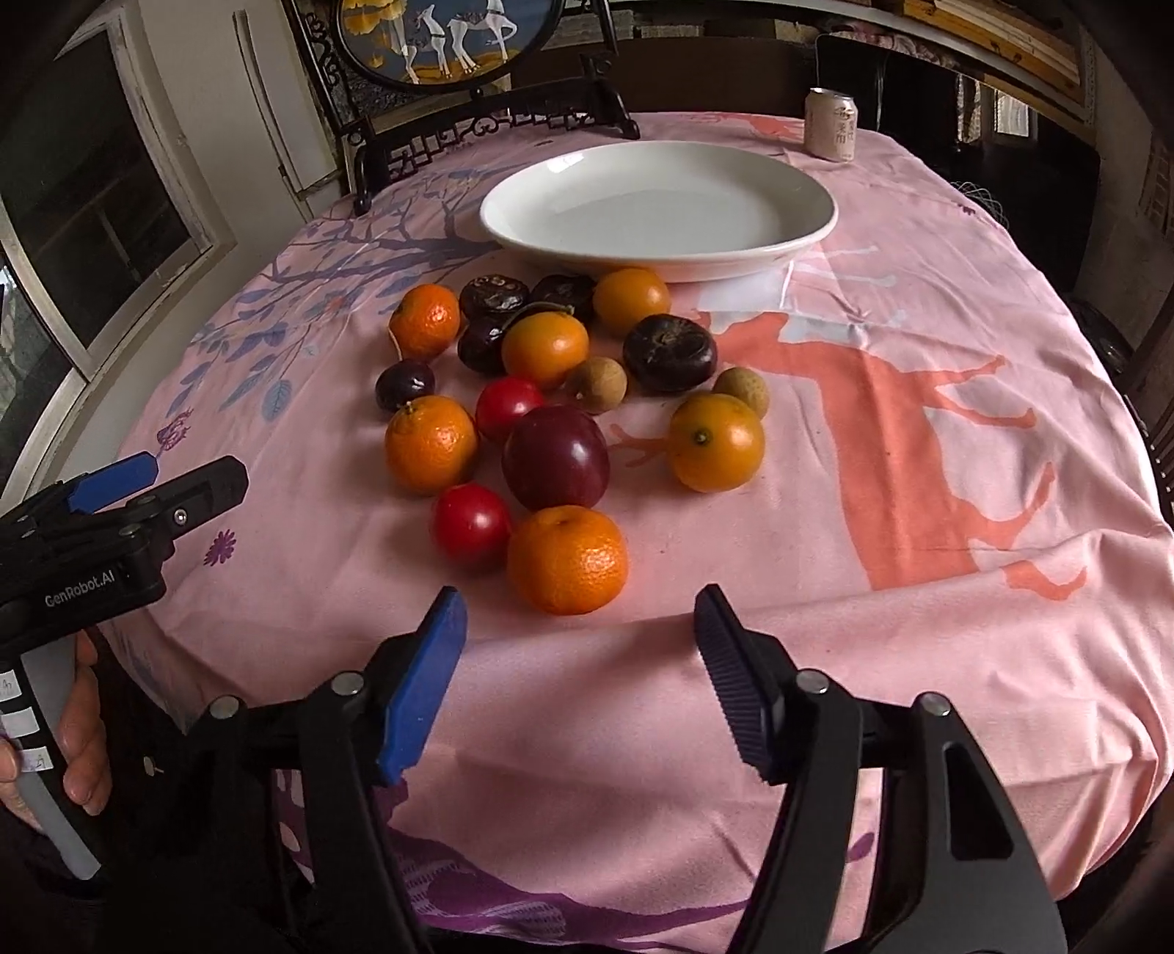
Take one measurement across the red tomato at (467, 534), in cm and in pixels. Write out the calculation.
True size ~ 2.9 cm
Edge pixels: (460, 567), (480, 485)
Apparent size = sqrt((480 - 460)**2 + (567 - 485)**2) = 84 px
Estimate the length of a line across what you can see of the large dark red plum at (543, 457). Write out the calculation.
True size ~ 3.8 cm
Edge pixels: (501, 461), (608, 453)
Apparent size = sqrt((608 - 501)**2 + (461 - 453)**2) = 107 px
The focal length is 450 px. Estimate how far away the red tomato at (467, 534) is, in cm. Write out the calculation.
Depth = focal length * true size / apparent size = 450 * 2.9 / 84 = 15.5 cm
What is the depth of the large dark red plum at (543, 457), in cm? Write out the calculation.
Depth = focal length * true size / apparent size = 450 * 3.8 / 107 = 16.0 cm
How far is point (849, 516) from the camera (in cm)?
14.7
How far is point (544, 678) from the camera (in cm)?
11.7
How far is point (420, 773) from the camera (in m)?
0.11
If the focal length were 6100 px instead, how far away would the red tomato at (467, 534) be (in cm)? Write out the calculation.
Depth = focal length * true size / apparent size = 6100 * 2.9 / 84 = 210.6 cm
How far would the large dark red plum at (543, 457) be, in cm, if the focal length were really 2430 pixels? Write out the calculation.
Depth = focal length * true size / apparent size = 2430 * 3.8 / 107 = 86.3 cm
